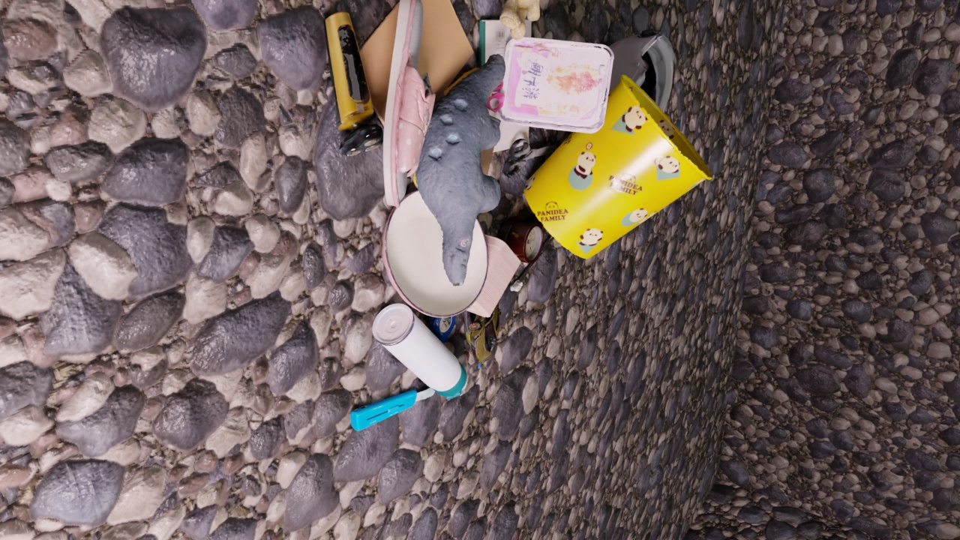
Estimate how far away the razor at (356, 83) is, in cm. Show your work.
Edges: (344, 11), (360, 152)
Real size parallel to the image plane ≈ 17.1 cm
Apparent size = √((360 − 344)² + (152 − 11)²) = 142 px
Focal length ≈ 690 px
Distance from the camera = focal length × real size / apparent size = 690 × 17.1 / 142 = 83.1 cm
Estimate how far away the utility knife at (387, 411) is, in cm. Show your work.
Edges: (350, 426), (432, 389)
Real size parallel to the image plane ≈ 14.1 cm
Apparent size = √((432 − 350)² + (426 − 389)²) = 90 px
Distance from the camera = focal length × real size / apparent size = 690 × 14.1 / 90 = 108.1 cm
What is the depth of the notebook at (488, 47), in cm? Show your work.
Edges: (499, 21), (499, 152)
Real size parallel to the image plane ≈ 21.7 cm
Apparent size = 152 − 21 = 131 px
Distance from the camera = focal length × real size / apparent size = 690 × 21.7 / 131 = 114.3 cm
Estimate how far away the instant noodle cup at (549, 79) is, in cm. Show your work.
Edges: (502, 85), (610, 85)
Real size parallel to the image plane ≈ 17.5 cm
Apparent size = 610 − 502 = 108 px
Distance from the camera = focal length × real size / apparent size = 690 × 17.5 / 108 = 111.8 cm
